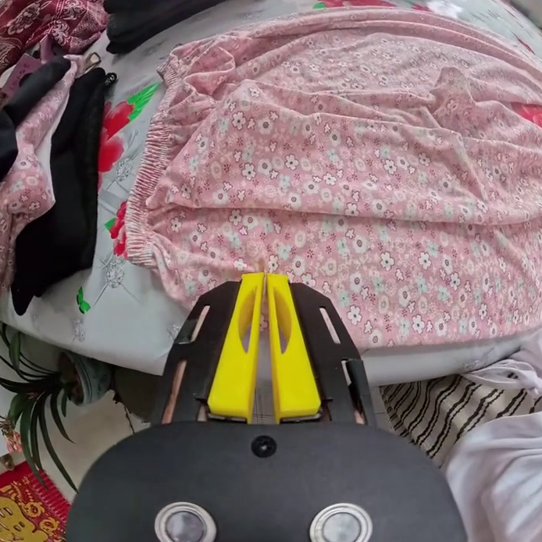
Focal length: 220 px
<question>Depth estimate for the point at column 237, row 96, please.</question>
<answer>Around 15.6 cm</answer>
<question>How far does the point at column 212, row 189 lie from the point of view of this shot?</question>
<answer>Around 16.6 cm</answer>
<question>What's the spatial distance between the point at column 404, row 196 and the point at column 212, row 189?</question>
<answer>Around 15.4 cm</answer>
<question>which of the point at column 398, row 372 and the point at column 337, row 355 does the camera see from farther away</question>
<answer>The point at column 398, row 372</answer>
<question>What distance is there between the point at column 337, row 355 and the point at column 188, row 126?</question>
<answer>Around 21.9 cm</answer>
